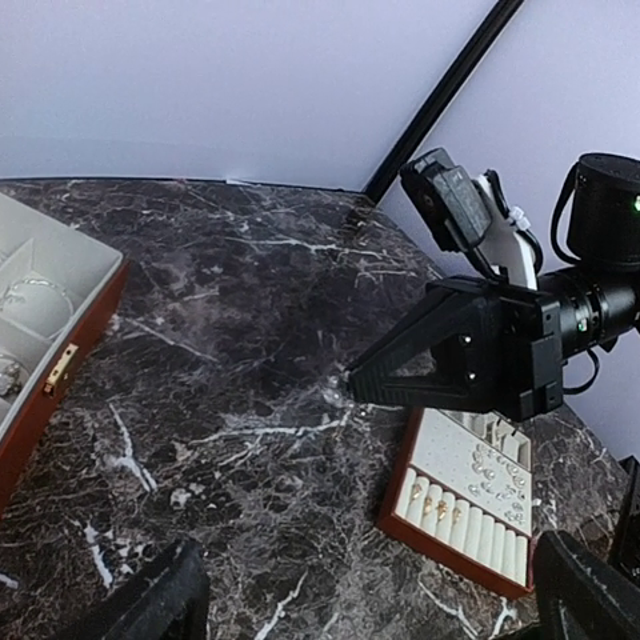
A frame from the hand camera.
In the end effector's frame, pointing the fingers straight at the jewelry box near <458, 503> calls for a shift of 8 cm to the right and 21 cm down.
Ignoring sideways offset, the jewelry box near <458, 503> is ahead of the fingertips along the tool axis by 21 cm.
